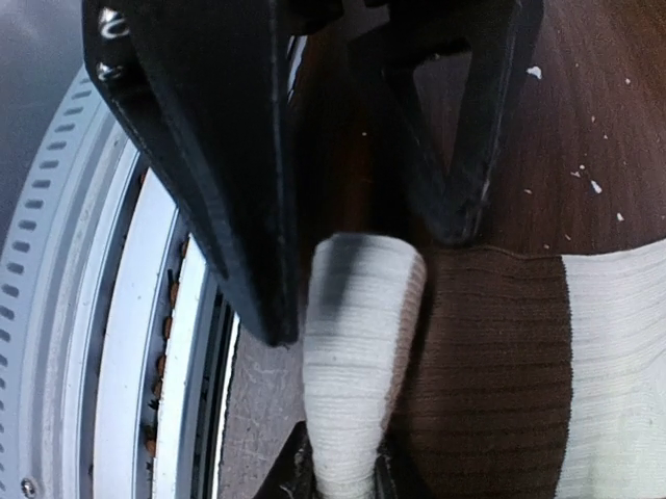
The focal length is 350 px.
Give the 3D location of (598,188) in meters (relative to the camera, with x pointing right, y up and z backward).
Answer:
(0.102, 0.023, -0.111)

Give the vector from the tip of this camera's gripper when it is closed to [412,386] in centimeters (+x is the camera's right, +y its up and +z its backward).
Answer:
(2.0, 1.5, -0.3)

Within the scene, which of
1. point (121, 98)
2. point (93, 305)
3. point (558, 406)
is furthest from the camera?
point (93, 305)

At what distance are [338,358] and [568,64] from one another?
16.8cm

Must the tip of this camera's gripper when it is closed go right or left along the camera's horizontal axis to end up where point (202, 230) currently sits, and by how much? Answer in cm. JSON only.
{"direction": "left", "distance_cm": 2.8}

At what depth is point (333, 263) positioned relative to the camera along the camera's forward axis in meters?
0.084

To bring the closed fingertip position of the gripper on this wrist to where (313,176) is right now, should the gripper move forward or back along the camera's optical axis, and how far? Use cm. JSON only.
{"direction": "forward", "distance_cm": 3.0}

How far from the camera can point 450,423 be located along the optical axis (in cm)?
9.1

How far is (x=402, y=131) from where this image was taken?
0.105 m

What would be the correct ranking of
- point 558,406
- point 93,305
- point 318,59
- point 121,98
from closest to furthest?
point 121,98, point 558,406, point 93,305, point 318,59

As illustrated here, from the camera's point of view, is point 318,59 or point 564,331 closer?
point 564,331

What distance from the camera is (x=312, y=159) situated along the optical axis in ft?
0.408

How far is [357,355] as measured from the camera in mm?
74

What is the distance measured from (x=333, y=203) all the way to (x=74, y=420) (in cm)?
13.3

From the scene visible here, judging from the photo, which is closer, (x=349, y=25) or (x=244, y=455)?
(x=244, y=455)

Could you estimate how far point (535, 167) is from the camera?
0.380 feet

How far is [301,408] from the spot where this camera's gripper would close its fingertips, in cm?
1.6

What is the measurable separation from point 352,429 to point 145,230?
104 millimetres

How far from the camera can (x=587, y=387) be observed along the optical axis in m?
0.088

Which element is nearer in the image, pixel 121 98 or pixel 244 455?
pixel 121 98

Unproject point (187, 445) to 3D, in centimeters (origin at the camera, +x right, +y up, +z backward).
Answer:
(-5.1, -6.7, -10.0)

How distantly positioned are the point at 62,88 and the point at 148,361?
0.174 metres

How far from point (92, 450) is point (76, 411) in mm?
17

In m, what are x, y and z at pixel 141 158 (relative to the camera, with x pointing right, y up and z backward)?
(-0.085, 0.038, -0.133)

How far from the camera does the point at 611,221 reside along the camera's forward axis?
0.107 m

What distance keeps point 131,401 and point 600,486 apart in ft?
0.546

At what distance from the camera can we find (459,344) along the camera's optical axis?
0.099m
